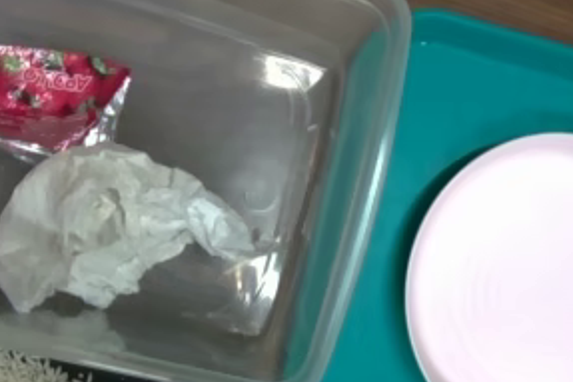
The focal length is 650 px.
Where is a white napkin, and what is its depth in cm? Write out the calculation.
Pixel: (104, 215)
Edge pixels: (85, 148), (134, 290)
Apparent span = √((134 - 85)² + (290 - 148)²) = 150 px
True span ≈ 7.8 cm
Distance from the camera = focal length · true span / apparent span = 650 · 7.8 / 150 = 33.8 cm
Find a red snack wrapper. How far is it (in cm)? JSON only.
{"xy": [30, 97], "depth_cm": 32.6}
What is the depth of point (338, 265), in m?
0.278
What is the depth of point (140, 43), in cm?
35.5
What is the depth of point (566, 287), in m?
0.398
